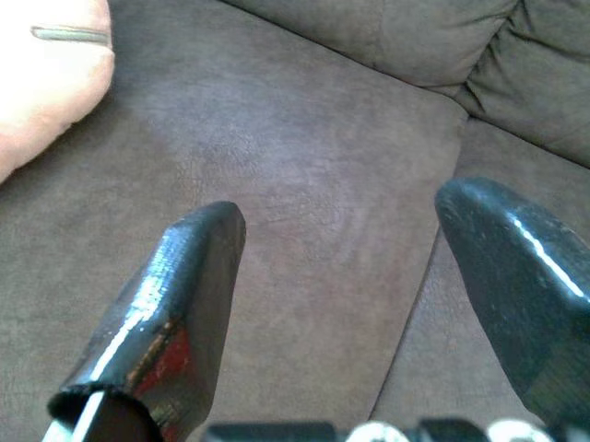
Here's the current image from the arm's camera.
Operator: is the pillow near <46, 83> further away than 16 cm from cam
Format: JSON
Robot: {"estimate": true}
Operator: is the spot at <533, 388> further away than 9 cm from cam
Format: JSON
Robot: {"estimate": false}
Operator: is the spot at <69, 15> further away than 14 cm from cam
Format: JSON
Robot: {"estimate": true}
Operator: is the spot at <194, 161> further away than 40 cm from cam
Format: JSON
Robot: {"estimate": false}
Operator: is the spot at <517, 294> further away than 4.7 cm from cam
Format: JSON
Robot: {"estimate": true}
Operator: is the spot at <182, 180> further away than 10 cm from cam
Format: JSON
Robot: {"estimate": true}
